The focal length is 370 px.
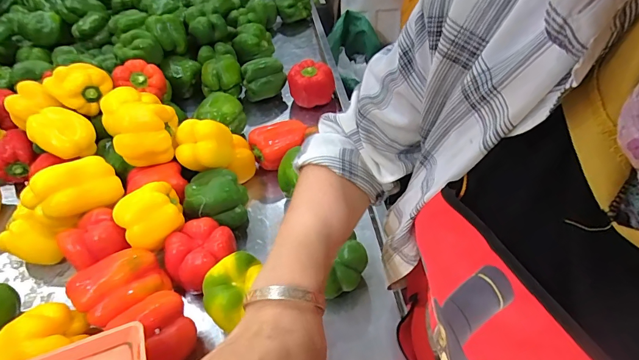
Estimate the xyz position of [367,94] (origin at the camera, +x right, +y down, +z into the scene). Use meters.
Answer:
(0.042, -0.075, 0.327)

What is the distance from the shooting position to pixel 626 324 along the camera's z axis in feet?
0.566

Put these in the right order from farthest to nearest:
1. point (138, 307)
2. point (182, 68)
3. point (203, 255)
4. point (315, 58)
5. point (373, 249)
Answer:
point (315, 58) > point (182, 68) > point (373, 249) > point (203, 255) > point (138, 307)

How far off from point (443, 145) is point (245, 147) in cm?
44.9

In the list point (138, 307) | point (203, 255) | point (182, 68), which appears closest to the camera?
point (138, 307)

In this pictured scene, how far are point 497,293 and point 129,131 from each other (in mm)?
520

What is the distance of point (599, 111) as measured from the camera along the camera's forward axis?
0.163 metres

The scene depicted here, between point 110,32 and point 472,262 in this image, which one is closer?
point 472,262

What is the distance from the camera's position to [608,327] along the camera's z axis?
0.177 metres

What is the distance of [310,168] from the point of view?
348mm

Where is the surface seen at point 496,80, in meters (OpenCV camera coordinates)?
(0.101, -0.057, 0.215)

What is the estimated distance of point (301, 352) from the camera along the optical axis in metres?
0.212

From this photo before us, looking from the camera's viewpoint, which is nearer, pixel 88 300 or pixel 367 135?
pixel 367 135

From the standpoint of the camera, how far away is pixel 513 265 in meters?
0.211

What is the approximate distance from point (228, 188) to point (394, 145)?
12.33 inches

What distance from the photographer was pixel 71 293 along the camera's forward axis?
1.505 feet

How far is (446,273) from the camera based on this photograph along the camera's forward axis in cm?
25.2

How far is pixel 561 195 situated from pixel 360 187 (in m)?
0.176

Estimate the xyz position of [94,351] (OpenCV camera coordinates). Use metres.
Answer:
(-0.223, 0.170, 0.371)

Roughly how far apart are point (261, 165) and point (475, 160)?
0.506 m

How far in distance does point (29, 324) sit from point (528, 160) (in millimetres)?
526

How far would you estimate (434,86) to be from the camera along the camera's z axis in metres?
0.259

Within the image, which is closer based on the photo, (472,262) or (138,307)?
(472,262)
